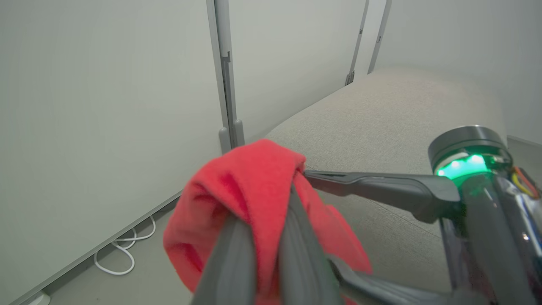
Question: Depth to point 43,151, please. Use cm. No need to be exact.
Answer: 41 centimeters

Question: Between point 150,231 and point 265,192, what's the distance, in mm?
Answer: 798 millimeters

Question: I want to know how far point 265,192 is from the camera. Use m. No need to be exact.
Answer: 0.07 meters

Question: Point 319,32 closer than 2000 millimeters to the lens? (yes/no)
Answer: Yes

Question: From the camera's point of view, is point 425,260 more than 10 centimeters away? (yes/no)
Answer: Yes

